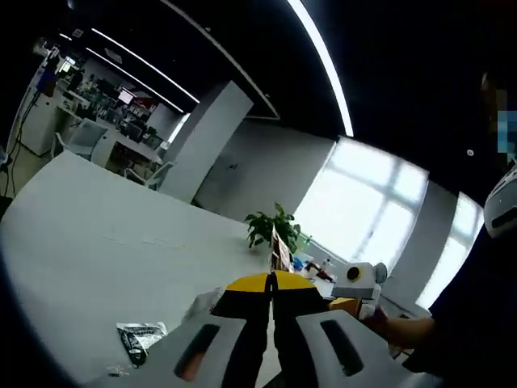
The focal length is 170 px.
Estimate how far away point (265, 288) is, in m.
0.08
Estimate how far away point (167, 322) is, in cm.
26.2
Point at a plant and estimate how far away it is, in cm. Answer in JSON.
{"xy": [261, 224], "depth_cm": 111.8}
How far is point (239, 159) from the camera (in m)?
3.71
